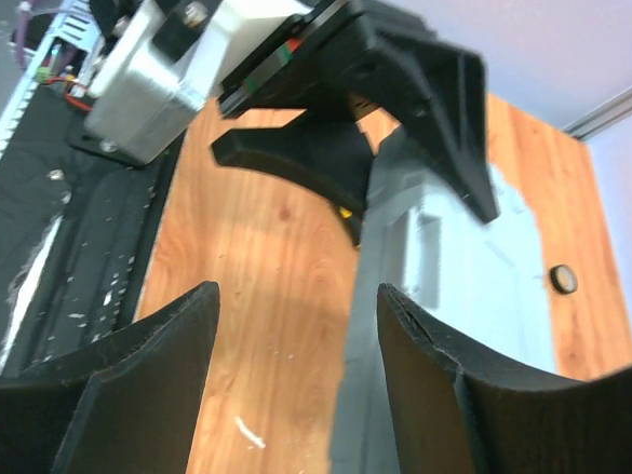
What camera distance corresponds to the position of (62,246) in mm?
329

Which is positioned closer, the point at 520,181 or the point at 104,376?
the point at 104,376

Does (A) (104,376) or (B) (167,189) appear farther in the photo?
(B) (167,189)

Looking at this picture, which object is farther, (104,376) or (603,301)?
(603,301)

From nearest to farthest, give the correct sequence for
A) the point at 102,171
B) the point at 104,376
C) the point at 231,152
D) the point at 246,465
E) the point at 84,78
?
the point at 104,376 < the point at 231,152 < the point at 246,465 < the point at 102,171 < the point at 84,78

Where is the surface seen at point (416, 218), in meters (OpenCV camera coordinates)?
(0.045, -0.008, 0.187)

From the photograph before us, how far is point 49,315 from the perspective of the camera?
0.310 metres

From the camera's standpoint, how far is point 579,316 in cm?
60.2

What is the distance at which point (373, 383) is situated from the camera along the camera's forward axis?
15.4 centimetres

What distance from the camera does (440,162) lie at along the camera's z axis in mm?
183

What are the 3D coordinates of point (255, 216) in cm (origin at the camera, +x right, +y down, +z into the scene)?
(-6.0, -2.1, 42.1)

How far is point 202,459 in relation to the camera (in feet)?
1.055

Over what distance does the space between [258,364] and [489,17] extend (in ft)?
2.001

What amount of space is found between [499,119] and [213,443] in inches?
25.31

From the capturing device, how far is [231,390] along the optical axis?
1.148ft

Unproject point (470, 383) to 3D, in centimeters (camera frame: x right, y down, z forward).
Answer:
(2.4, 2.3, 6.4)

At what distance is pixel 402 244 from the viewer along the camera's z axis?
0.604 ft

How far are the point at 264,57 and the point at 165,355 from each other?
117 mm

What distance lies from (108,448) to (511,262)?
0.201m

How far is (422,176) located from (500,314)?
7.3cm

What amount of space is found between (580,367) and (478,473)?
0.616 m

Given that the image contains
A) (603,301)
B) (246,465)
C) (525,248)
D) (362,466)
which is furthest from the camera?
(603,301)

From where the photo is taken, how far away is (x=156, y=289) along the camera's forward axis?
0.351 meters
